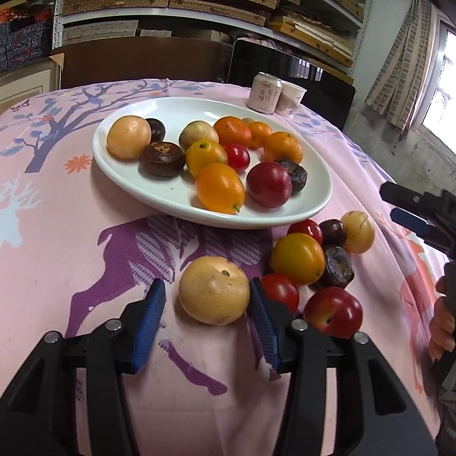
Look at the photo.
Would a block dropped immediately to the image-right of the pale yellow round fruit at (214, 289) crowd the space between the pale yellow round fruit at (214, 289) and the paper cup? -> yes
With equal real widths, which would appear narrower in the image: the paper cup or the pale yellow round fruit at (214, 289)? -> the paper cup
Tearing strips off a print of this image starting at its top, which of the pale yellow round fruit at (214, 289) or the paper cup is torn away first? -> the paper cup
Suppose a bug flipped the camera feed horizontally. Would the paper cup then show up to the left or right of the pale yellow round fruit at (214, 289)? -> left
